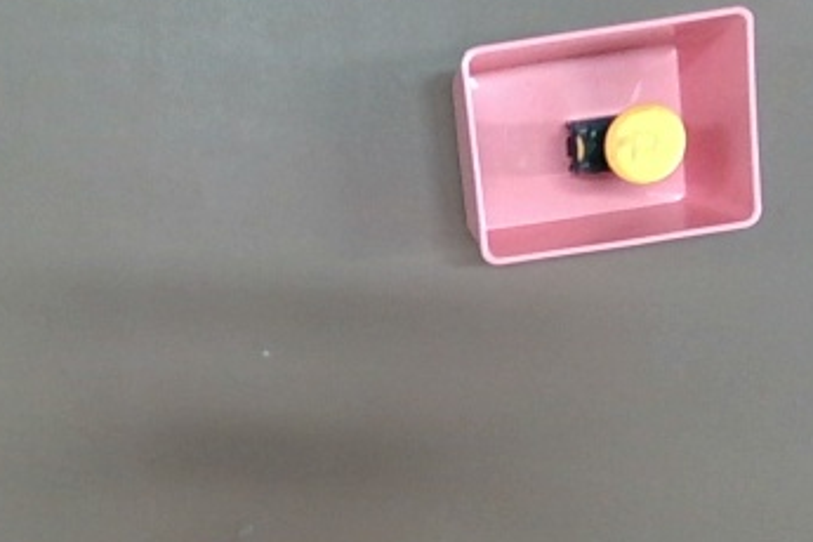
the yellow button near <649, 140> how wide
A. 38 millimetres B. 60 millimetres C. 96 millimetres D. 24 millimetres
A

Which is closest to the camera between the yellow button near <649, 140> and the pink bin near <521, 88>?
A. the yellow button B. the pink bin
A

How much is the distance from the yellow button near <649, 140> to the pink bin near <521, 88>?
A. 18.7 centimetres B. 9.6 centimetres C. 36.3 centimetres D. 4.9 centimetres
B

